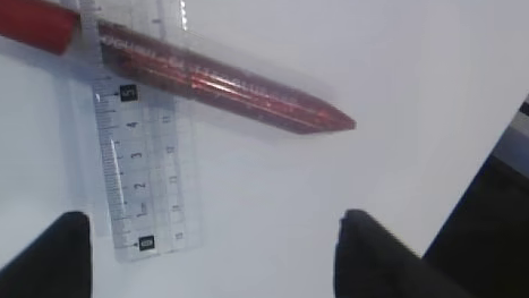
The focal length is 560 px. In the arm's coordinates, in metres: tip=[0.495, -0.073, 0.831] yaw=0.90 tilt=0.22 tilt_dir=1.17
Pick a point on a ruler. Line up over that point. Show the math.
Ruler: pixel (130, 134)
Spot straight below the gripper: (168, 138)
Offset right in the picture ~ -0.012 m
Offset up in the picture ~ 0.003 m
Picture right, in the arm's axes = (cos(yaw), sin(yaw)) = (cos(0.90), sin(0.90)) = (0.622, 0.783)
Picture up, in the arm's axes = (-sin(yaw), cos(yaw)) = (-0.783, 0.622)
Move = offset right * picture right + offset up * picture up = -0.012 * (0.622, 0.783) + 0.003 * (-0.783, 0.622) = (-0.010, -0.008) m
Target = tip + move = (0.495, -0.073) + (-0.010, -0.008) = (0.485, -0.081) m
Length of the move = sqrt((-0.010)**2 + (-0.008)**2) = 0.013 m
Lined up before the move (within 0.02 m)? 0.013 < 0.02, so yes
